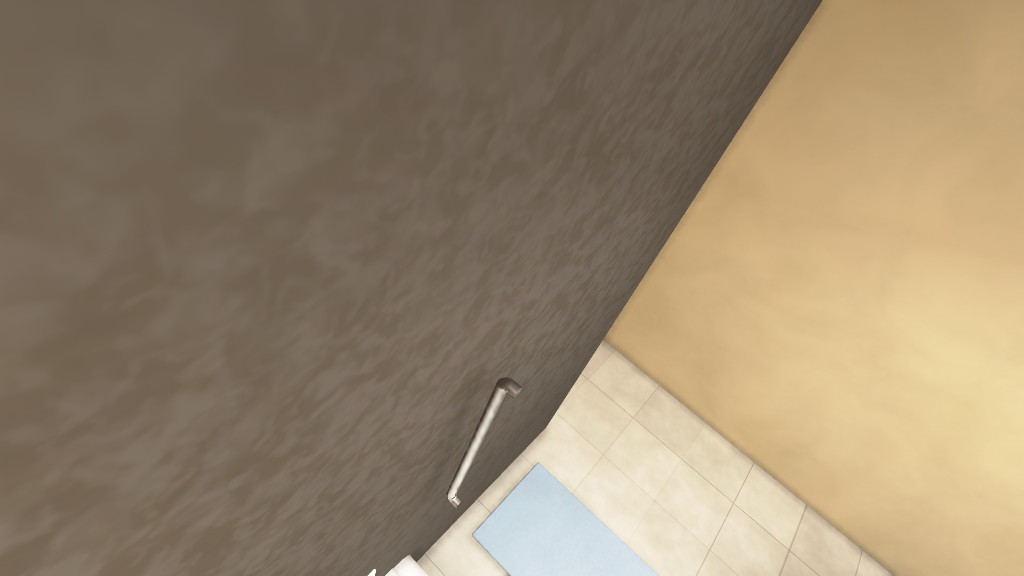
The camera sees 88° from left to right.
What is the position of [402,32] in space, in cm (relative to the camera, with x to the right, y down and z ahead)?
(-6.5, -15.1, 31.8)

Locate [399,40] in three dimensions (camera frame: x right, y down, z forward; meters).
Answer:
(-0.067, -0.148, 0.320)

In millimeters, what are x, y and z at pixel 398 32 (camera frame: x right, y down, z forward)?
(-67, -150, 315)

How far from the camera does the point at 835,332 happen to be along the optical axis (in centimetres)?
220.2

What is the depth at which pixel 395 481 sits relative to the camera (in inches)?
38.96

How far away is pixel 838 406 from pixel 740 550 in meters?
0.777

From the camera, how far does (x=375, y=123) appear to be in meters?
0.349

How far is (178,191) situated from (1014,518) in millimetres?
2945

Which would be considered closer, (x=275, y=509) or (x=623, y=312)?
(x=275, y=509)

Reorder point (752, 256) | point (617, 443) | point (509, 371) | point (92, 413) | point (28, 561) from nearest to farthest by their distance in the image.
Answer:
point (92, 413) < point (28, 561) < point (509, 371) < point (752, 256) < point (617, 443)

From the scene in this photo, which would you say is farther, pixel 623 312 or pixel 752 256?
pixel 623 312

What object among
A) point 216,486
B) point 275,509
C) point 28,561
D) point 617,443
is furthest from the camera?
point 617,443

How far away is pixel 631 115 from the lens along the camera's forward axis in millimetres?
711

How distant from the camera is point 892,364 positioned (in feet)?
6.941

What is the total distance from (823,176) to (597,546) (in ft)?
5.596

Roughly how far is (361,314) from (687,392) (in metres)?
2.629

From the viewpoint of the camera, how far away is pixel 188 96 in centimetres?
24.4

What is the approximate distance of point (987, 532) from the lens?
217.1 centimetres

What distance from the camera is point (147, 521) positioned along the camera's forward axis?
44.1 cm

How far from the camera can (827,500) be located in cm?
258.5

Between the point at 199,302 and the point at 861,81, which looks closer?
the point at 199,302

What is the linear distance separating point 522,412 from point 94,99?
5.022 ft
